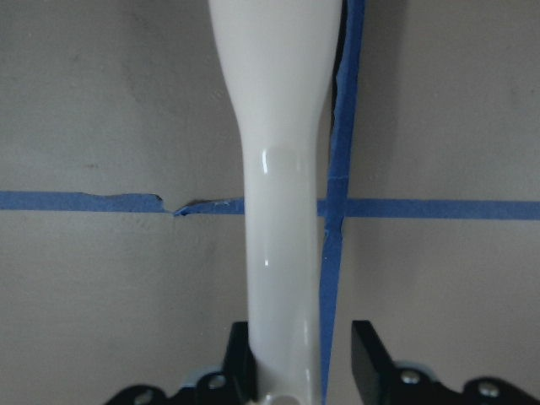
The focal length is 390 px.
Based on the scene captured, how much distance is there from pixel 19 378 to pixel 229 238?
0.551ft

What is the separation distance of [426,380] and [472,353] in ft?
0.461

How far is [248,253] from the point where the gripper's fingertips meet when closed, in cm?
5.6

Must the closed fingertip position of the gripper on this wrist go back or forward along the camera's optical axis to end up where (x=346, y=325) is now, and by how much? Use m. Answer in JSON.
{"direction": "forward", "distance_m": 0.057}

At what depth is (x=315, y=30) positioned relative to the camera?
0.113 m

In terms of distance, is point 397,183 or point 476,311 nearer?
point 397,183

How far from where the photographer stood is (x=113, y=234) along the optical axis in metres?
0.197

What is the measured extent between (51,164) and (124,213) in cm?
3.9

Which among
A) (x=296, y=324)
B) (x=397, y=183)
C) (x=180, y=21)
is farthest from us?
(x=397, y=183)

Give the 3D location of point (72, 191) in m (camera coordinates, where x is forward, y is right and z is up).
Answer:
(0.188, -0.096, 0.006)

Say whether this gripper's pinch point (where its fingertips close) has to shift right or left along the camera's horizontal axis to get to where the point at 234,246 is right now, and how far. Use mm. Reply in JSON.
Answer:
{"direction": "left", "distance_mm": 31}

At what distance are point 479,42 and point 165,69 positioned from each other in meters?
0.129

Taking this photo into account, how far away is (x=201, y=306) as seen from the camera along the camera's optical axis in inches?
8.46

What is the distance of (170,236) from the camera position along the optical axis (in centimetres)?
19.7

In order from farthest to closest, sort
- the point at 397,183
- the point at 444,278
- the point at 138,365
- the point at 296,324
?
1. the point at 138,365
2. the point at 444,278
3. the point at 397,183
4. the point at 296,324

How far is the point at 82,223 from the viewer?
0.195m

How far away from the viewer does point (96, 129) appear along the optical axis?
175 mm

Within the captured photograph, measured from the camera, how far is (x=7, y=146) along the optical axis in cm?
17.9

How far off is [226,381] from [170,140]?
0.354 feet

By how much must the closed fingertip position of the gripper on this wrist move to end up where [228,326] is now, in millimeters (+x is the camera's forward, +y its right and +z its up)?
(60, -36, -11)

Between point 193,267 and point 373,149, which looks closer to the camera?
point 373,149

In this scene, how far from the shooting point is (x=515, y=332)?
0.218m

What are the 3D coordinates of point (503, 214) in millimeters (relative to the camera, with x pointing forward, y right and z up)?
(189, 112, -5)

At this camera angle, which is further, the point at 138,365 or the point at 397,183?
the point at 138,365

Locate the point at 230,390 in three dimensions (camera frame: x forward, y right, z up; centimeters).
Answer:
(10.8, -1.1, -5.1)

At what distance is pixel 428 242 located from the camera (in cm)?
19.5

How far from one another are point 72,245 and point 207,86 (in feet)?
0.355
